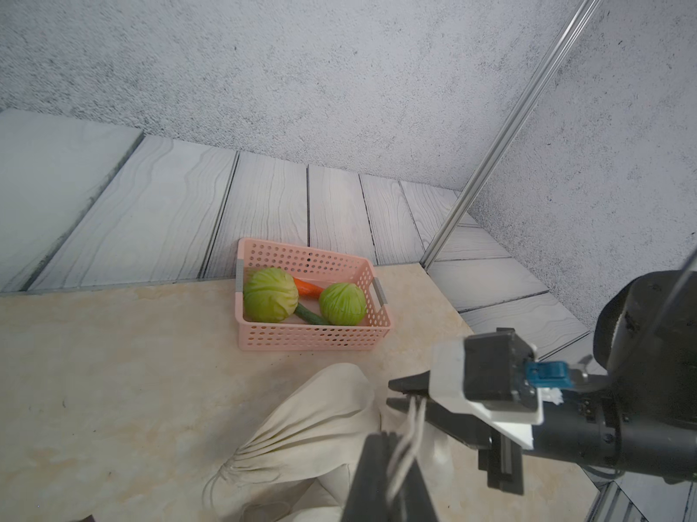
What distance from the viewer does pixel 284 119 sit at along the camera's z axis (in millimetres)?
521

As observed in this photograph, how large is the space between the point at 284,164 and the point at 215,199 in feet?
0.439

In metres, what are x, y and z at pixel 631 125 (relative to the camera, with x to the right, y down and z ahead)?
(0.606, -0.274, 0.582)

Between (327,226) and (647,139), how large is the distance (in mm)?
699

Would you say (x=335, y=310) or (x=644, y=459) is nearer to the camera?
(x=644, y=459)

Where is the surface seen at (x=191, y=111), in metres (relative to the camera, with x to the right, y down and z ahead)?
(-0.222, -0.201, 0.457)

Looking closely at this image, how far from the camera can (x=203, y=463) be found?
38.1cm

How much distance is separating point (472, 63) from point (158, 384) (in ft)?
2.587

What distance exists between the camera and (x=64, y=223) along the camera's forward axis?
44.3 cm

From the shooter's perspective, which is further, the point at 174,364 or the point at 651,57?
the point at 651,57

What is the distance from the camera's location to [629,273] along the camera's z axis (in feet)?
1.893

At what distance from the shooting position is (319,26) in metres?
0.456

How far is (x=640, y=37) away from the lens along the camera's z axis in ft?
1.886

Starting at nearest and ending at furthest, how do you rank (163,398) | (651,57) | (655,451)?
(655,451)
(163,398)
(651,57)

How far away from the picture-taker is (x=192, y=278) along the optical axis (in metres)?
0.584

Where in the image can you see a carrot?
(306,286)

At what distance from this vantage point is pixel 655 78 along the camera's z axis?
0.552 m

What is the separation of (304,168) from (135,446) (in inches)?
18.58

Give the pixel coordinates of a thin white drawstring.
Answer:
(408, 434)
